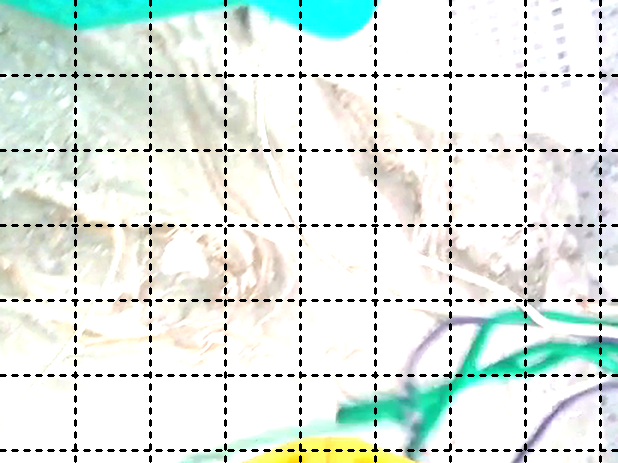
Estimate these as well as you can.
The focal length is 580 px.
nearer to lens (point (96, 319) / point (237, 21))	Point (96, 319)
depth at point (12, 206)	186 millimeters
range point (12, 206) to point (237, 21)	146 millimeters
